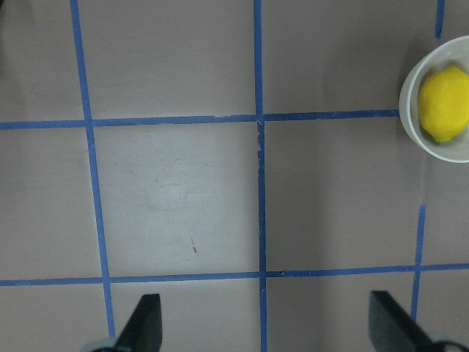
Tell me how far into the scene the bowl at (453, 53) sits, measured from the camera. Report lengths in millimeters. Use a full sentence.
The camera sees the bowl at a depth of 437 mm.

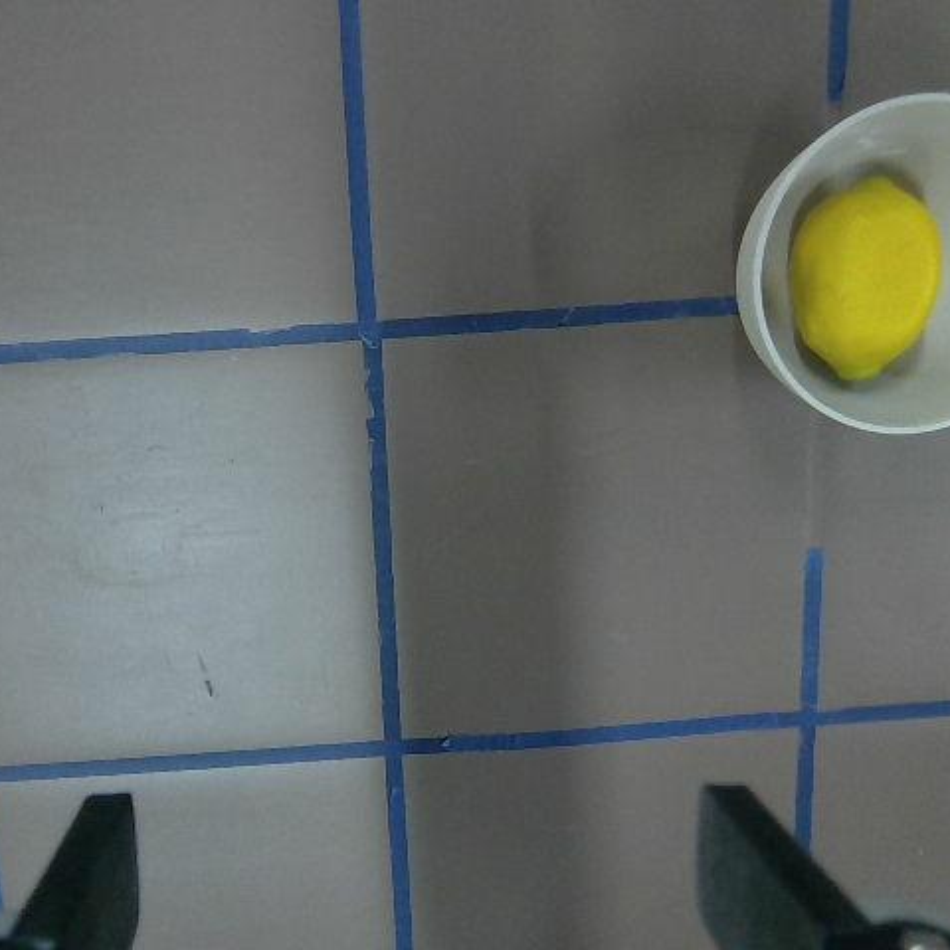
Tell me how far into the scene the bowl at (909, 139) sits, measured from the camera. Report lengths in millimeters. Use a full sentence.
The camera sees the bowl at a depth of 435 mm.

